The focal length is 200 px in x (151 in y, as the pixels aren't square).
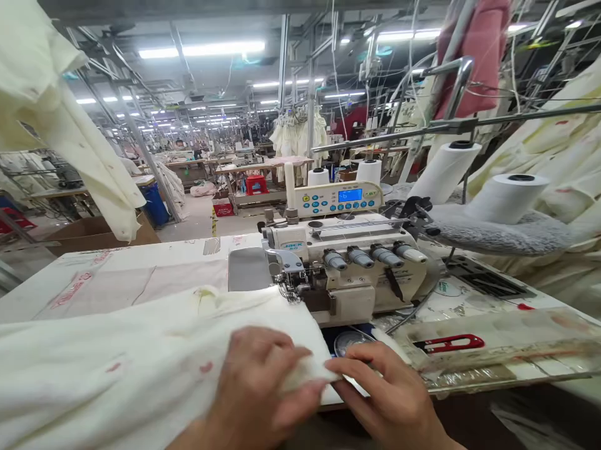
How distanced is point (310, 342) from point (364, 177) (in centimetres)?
48.9

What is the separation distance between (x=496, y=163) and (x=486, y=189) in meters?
0.288

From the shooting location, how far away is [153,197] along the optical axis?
83.99 inches

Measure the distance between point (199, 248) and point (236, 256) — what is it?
0.282 meters

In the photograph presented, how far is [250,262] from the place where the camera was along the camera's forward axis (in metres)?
0.402

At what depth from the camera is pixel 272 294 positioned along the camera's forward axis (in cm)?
29.1

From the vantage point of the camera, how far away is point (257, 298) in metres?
0.284

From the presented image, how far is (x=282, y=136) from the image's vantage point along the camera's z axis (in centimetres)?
263.4

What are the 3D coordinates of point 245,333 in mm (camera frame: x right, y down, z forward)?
(-57, 147, 193)

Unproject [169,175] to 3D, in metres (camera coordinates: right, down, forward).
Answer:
(-1.636, -0.828, 2.143)

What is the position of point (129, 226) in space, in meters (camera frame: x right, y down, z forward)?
(-0.685, 0.007, 0.657)

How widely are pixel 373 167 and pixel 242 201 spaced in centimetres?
282.3

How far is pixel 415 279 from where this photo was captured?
1.232 ft

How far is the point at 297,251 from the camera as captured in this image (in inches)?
10.91

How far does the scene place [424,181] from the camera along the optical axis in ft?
1.712

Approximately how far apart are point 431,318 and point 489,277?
0.225 meters

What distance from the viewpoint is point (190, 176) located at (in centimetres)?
362.2
